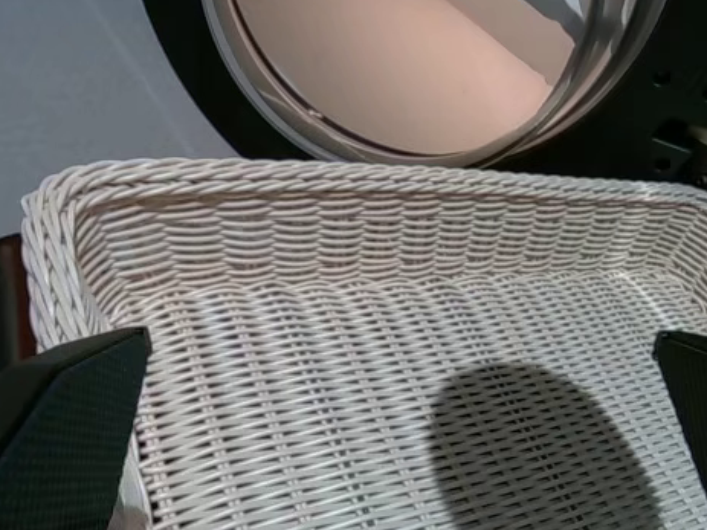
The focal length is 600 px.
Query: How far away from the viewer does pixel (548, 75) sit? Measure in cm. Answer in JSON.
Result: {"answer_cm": 40.3}
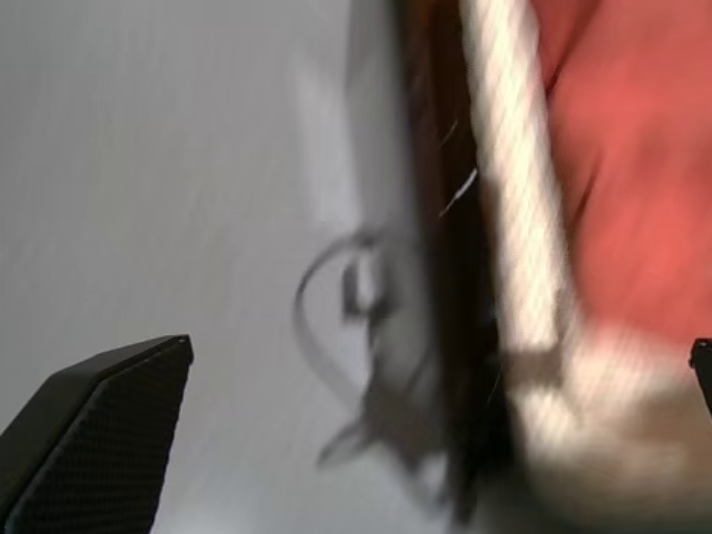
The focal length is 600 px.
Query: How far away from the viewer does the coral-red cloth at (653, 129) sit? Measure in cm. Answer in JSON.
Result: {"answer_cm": 26.2}
